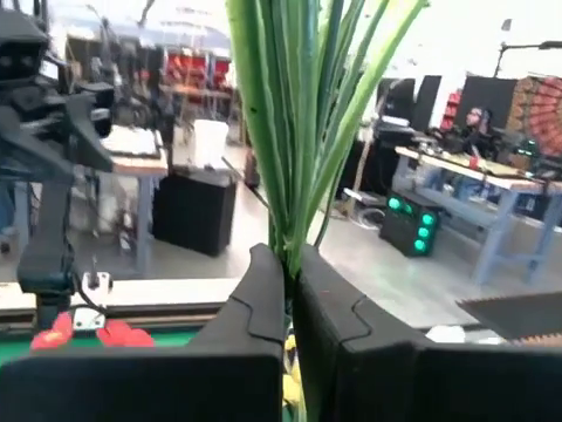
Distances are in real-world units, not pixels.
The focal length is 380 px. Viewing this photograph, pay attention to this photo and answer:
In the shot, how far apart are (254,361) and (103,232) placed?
288.2 centimetres

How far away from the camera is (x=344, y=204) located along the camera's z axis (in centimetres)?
421.3

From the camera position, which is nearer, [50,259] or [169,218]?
[50,259]

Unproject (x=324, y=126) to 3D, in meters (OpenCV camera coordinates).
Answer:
(0.011, -0.023, 0.103)

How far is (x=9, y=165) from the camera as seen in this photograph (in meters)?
0.260

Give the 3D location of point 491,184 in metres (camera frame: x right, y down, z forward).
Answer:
(1.643, -0.209, 3.140)

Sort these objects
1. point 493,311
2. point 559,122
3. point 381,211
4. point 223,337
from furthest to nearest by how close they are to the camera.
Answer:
point 381,211, point 559,122, point 493,311, point 223,337

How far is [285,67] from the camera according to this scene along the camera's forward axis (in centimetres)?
9.3

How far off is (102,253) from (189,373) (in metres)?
2.661

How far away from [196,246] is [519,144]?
8.913 feet

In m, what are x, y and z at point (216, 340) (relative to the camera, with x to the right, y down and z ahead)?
(-0.010, 0.020, 0.059)

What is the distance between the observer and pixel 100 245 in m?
2.493

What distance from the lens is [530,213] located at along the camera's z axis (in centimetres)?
330.2

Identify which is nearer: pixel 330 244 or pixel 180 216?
pixel 180 216

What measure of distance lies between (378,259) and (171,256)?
5.530ft

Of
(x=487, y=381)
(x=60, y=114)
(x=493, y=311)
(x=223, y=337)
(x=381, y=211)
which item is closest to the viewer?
(x=487, y=381)

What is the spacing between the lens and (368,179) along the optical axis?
4.178 m

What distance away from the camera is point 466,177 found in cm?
330.4

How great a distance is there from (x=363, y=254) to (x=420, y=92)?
178.7cm

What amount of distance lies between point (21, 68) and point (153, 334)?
525 mm

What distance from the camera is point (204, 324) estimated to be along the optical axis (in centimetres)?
71.4

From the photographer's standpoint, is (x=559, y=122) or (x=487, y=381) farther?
(x=559, y=122)

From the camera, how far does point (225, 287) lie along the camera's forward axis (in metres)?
0.851
